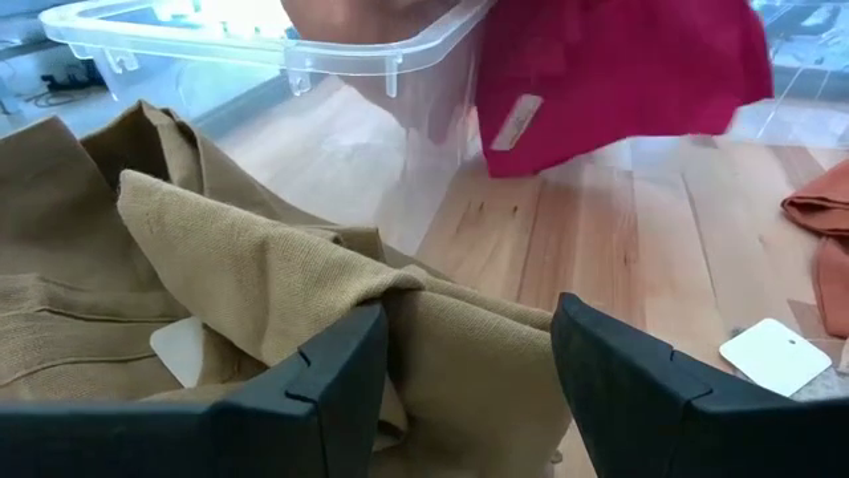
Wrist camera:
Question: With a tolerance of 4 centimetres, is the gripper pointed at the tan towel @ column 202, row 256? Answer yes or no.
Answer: no

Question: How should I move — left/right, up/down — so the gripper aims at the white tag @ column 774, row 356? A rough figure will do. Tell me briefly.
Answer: 18 centimetres right and 8 centimetres down should do it.

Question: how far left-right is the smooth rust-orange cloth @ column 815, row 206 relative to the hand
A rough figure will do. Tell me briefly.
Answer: That's 30 centimetres right.

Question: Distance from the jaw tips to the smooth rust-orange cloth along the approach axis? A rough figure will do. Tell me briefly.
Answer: About 23 centimetres.

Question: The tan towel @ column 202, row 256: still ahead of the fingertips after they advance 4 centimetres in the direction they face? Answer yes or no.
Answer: no

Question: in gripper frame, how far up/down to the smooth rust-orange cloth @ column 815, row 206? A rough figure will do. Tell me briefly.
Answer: Go 3 centimetres down.

